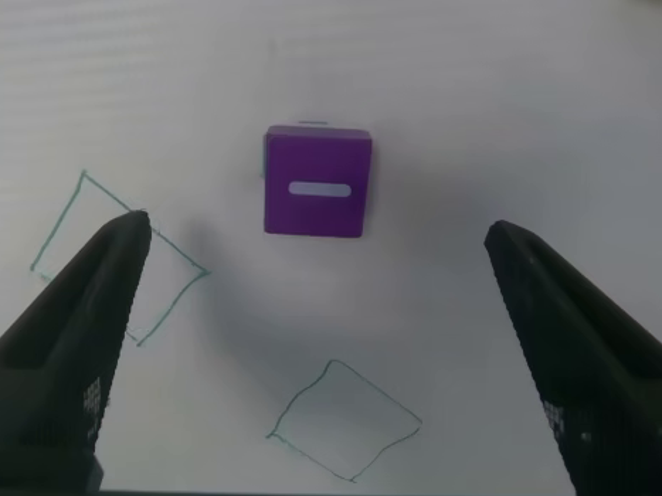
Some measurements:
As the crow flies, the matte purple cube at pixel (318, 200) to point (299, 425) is 4.1in.
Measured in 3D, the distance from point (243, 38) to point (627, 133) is 4.6in.
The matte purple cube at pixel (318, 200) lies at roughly 5.3in from the camera.
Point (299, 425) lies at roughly 7.5in from the camera.
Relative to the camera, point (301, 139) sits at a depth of 5.0in.
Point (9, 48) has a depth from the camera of 4.9in.
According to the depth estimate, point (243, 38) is 5.1in from the camera.
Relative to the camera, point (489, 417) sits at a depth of 7.6in.
